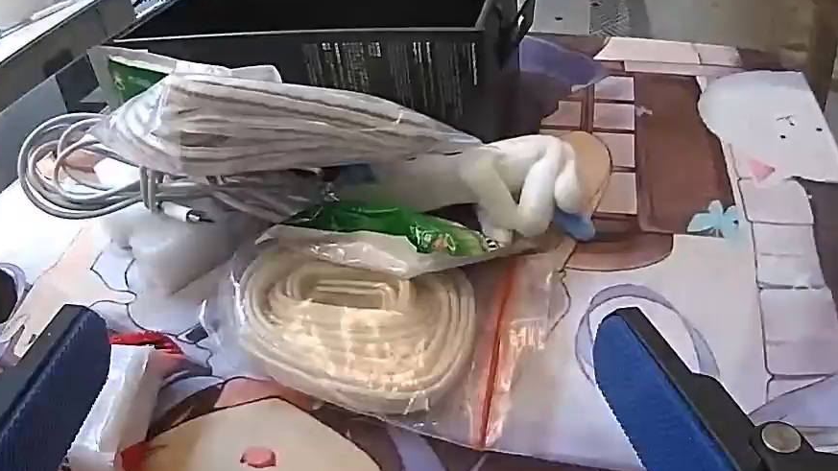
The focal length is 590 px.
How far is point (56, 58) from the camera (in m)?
1.015
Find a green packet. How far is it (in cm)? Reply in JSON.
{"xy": [396, 240], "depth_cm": 18.4}
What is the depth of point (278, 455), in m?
0.155
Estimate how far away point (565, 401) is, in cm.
15.5
